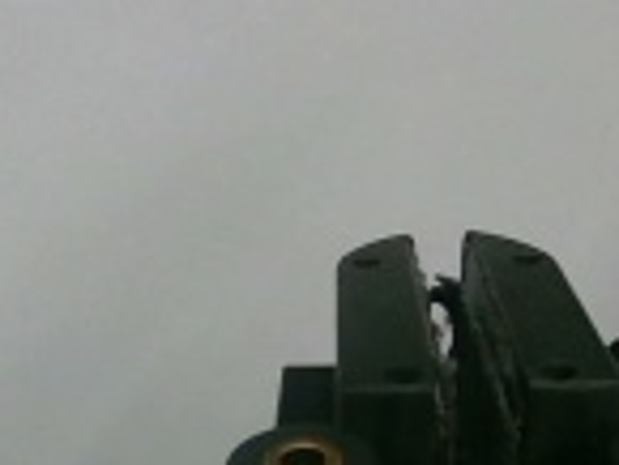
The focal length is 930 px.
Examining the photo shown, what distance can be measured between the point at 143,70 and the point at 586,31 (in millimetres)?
147

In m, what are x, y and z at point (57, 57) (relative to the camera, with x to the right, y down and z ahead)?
(-0.068, -0.047, 0.264)

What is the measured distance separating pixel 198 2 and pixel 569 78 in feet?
0.384

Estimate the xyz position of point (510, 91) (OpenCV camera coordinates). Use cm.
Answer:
(6.2, -4.3, 28.6)

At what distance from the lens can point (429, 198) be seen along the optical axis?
0.253 meters

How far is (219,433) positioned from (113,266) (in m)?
0.050

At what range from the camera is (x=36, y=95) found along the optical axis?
0.254m

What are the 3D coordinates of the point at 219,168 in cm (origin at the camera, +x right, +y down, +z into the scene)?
(-2.3, -1.6, 24.8)

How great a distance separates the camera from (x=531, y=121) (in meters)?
0.279

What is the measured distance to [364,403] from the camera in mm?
81

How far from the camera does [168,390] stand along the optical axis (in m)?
0.206

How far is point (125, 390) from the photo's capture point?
0.204 m

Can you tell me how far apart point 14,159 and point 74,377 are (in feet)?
0.211

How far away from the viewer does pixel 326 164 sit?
255 millimetres

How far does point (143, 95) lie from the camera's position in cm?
26.0

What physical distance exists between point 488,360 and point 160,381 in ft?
0.422

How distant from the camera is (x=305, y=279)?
9.06 inches
